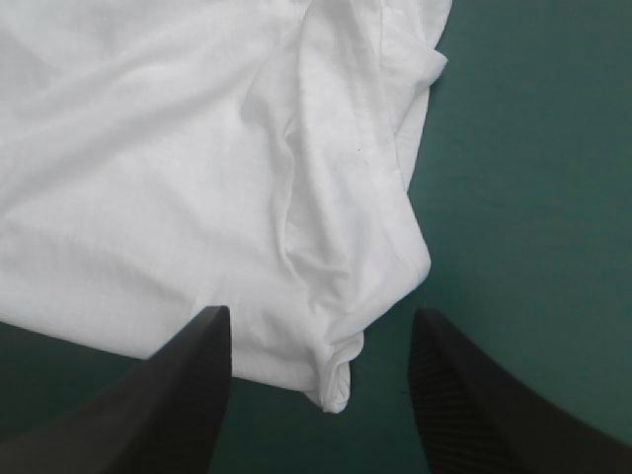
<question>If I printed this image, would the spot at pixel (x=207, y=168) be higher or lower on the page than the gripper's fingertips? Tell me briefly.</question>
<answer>The spot at pixel (x=207, y=168) is higher in the image.</answer>
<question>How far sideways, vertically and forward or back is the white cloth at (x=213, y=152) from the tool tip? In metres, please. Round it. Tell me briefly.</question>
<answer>0.06 meters left, 0.00 meters up and 0.19 meters forward to reach the white cloth at (x=213, y=152).</answer>
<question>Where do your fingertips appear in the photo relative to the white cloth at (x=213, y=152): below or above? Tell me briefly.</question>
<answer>The fingertips appear below the white cloth at (x=213, y=152) in the photo.</answer>
